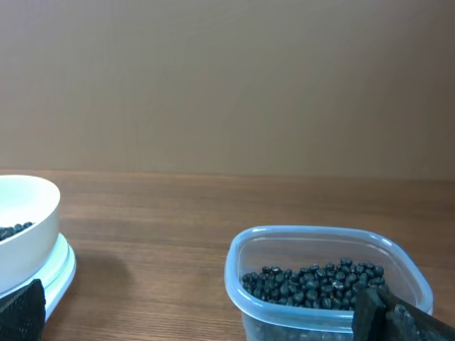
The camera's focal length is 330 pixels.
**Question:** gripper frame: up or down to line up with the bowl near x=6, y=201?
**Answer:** Down

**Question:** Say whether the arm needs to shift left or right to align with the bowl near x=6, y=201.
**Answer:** Left

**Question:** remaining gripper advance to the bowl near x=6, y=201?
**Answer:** 27.1 centimetres

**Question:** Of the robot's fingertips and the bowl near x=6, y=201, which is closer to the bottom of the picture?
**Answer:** The robot's fingertips

